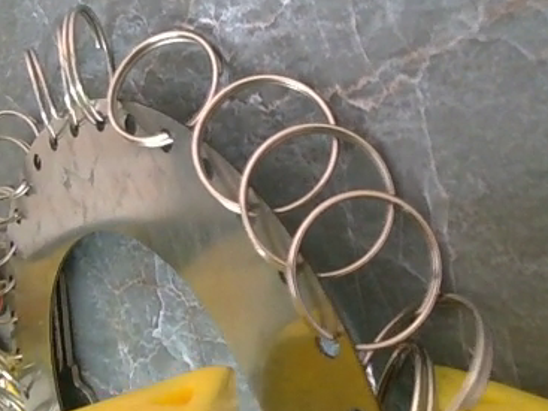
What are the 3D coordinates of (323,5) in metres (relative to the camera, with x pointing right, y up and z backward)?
(0.008, 0.031, -0.089)

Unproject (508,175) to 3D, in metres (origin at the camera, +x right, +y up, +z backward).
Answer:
(0.031, 0.004, -0.076)

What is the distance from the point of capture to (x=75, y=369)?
17.0 centimetres

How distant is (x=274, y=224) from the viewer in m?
0.097

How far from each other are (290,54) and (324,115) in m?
0.012

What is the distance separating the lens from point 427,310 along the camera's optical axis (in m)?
0.086

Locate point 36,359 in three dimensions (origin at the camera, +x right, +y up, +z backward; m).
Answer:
(-0.068, -0.044, -0.175)

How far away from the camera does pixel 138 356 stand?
0.147 metres

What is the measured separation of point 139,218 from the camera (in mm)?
118

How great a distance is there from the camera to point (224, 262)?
105 millimetres

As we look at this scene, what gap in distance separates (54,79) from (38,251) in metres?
0.045

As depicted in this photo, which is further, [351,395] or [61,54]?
[61,54]

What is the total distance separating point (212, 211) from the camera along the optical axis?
0.342ft

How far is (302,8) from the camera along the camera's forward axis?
91 millimetres

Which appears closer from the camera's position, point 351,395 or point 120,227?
point 351,395

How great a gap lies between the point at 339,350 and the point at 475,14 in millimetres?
53

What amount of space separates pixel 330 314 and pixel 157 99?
5.8 cm

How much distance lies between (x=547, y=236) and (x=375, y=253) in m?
0.027

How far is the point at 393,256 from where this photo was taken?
91 mm

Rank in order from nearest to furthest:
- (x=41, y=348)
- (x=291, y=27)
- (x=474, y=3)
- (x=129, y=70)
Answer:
(x=474, y=3) → (x=291, y=27) → (x=129, y=70) → (x=41, y=348)

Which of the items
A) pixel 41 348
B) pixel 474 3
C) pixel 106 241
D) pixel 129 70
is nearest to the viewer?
pixel 474 3
